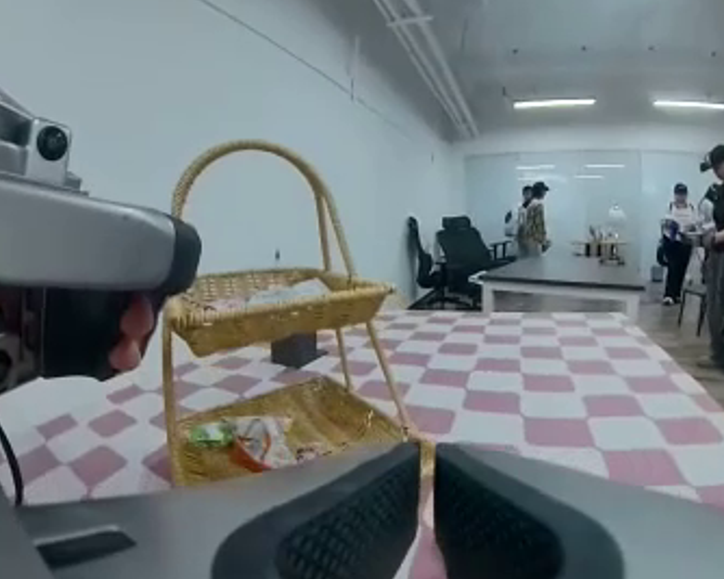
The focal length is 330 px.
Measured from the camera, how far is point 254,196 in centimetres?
164.5

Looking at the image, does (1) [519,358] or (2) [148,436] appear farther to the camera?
(1) [519,358]

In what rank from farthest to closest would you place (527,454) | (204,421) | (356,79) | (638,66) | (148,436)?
(638,66), (356,79), (148,436), (204,421), (527,454)

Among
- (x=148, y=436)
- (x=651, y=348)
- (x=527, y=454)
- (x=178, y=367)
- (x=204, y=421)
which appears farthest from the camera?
(x=178, y=367)

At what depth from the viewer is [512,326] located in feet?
2.465

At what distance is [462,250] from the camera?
322.8 cm

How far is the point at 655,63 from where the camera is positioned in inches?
114.66

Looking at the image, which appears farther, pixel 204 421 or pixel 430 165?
pixel 430 165

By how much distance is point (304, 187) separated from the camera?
1.988 meters

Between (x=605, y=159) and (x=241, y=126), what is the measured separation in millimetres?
5119

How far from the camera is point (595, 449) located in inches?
11.29

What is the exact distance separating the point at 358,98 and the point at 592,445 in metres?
2.793

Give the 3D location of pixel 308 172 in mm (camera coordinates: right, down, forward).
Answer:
(-51, -106, 292)

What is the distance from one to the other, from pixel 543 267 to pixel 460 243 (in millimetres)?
1612

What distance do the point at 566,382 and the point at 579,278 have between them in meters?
1.109

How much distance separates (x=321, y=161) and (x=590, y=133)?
14.808 ft

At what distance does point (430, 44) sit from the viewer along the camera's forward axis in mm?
2380

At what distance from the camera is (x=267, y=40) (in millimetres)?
1553

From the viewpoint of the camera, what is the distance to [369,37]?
8.154 ft

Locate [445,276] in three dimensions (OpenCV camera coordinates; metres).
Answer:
(0.863, -0.134, 3.310)

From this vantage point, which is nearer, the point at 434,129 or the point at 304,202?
the point at 304,202

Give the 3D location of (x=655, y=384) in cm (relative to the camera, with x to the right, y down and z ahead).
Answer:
(44.6, 15.9, 36.9)

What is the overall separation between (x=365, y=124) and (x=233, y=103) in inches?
54.93
